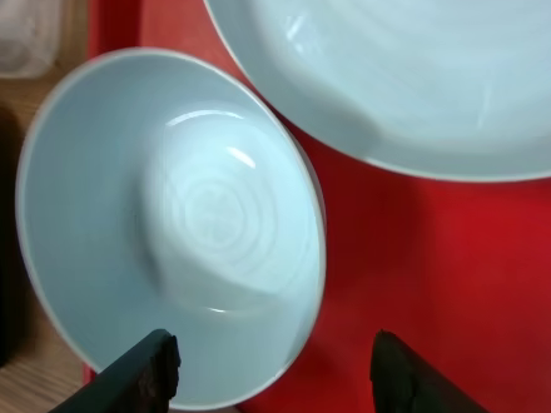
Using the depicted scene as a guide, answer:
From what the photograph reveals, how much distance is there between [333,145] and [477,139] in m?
0.047

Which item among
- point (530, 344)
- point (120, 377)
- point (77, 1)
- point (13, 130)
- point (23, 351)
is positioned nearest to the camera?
point (120, 377)

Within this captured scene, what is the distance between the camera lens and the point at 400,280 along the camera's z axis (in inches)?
6.06

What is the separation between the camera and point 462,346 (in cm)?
14.9

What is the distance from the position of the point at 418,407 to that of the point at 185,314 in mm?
129

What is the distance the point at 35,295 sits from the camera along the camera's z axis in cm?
23.5

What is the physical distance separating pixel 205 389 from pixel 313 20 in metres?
0.139

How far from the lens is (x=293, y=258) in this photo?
6.40 inches

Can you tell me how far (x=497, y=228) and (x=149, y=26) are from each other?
161 mm

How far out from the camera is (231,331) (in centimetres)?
16.9

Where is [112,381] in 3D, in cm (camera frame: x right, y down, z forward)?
(-2.7, 2.9, 6.6)

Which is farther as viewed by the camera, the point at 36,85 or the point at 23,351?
the point at 23,351

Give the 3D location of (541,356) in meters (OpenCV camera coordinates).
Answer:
(0.092, 0.052, 0.140)

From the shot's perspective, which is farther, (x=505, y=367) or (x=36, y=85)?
(x=36, y=85)

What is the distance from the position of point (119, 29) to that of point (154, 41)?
15 millimetres

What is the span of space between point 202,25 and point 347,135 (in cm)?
7.9

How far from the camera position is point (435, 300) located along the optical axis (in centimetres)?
15.0

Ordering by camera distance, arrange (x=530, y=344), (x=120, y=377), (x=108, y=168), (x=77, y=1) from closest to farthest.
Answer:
(x=120, y=377) < (x=530, y=344) < (x=108, y=168) < (x=77, y=1)

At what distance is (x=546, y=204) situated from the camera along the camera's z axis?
0.132 metres

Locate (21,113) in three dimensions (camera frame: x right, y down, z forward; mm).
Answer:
(-136, -50, 214)

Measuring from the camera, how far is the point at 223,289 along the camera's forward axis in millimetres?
177

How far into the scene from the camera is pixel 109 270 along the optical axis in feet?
0.576

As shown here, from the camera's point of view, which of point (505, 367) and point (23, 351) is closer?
point (505, 367)
